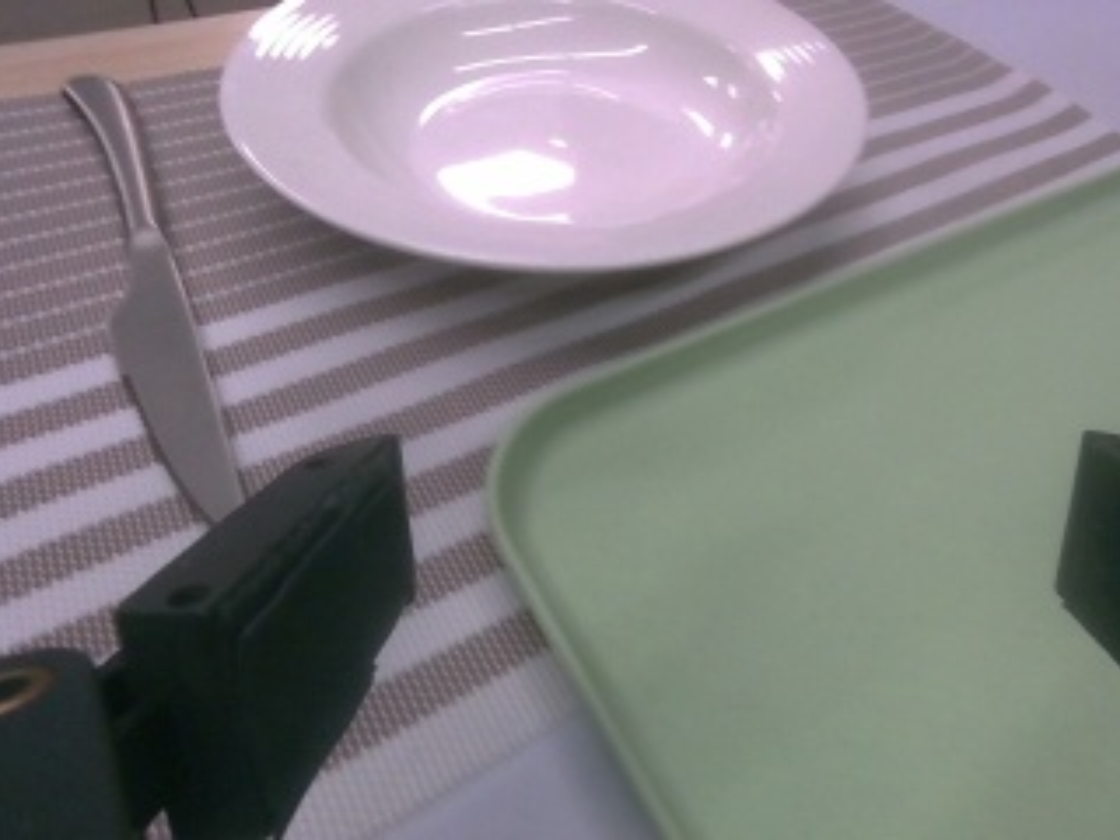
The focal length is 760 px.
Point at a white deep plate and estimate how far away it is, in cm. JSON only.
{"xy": [540, 134], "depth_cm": 28.2}
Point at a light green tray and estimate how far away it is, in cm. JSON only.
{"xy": [782, 498], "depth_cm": 19.3}
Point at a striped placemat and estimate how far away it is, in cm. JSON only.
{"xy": [369, 341], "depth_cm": 21.5}
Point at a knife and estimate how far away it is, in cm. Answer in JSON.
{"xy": [152, 330], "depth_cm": 20.7}
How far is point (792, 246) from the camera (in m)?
0.259
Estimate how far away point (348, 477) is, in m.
0.081
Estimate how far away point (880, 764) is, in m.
0.155
